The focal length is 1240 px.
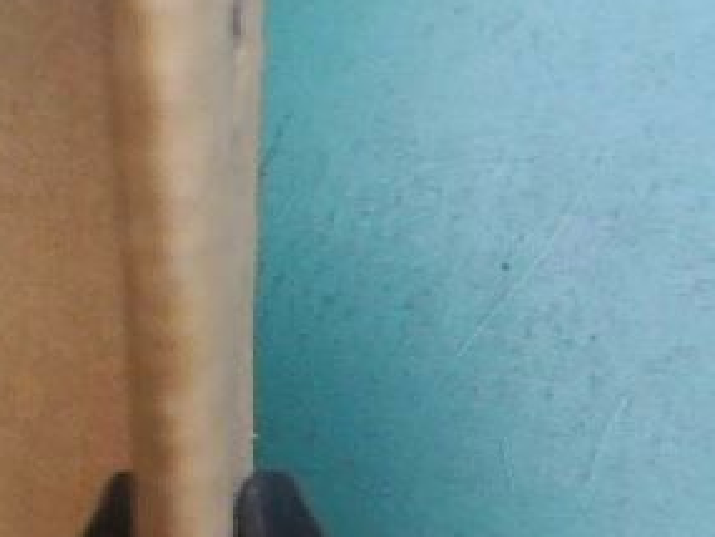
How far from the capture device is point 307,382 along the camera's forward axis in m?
0.369

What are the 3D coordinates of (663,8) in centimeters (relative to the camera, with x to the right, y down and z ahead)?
(8.9, -7.7, 38.3)

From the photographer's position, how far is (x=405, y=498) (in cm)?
36.0

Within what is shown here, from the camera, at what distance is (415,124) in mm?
383

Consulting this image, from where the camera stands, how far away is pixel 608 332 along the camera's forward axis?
364 mm

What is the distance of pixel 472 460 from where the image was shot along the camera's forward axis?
14.18 inches

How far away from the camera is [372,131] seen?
1.258ft

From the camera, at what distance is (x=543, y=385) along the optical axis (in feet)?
1.191

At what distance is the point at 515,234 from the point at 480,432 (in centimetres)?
5.9

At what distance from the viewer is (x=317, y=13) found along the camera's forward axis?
1.291ft

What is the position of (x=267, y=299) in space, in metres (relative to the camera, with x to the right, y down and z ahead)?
(-0.027, 0.010, 0.375)

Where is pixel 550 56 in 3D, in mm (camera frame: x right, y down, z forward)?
(57, -64, 383)

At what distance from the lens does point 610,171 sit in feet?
1.227
